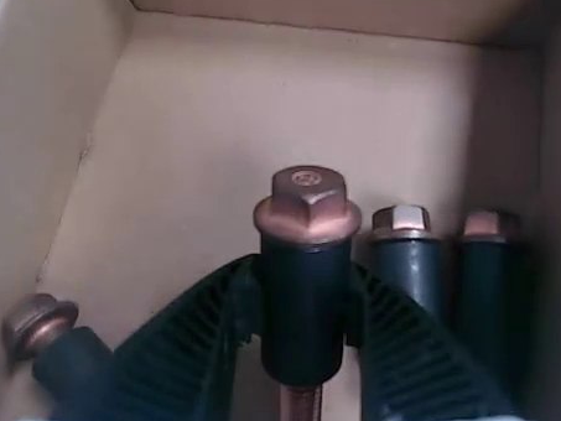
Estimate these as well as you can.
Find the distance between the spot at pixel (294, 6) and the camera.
Approx. 19.2 cm
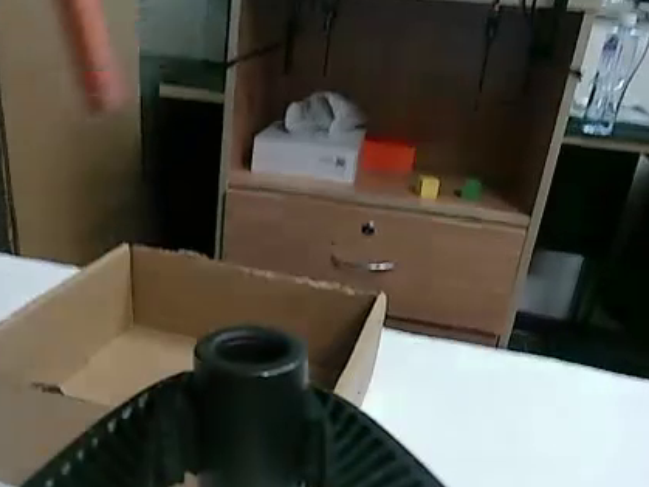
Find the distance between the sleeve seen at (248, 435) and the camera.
Approx. 11.9 cm
